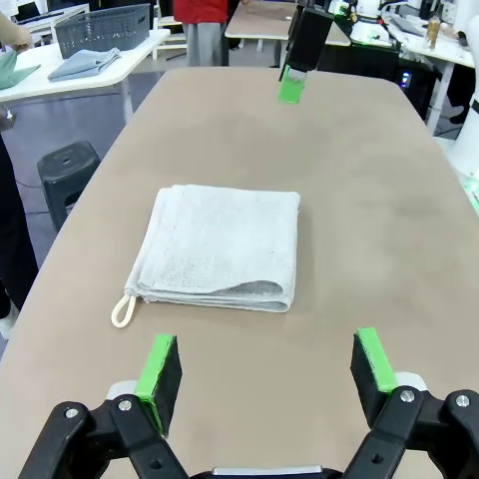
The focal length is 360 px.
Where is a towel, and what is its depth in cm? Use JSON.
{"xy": [222, 244], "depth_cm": 42.3}
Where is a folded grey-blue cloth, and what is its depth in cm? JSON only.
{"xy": [82, 62], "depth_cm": 81.7}
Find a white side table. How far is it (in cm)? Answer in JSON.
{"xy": [135, 59], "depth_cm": 94.7}
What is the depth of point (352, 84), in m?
0.804
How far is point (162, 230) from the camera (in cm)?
43.1
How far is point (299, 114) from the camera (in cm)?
67.0
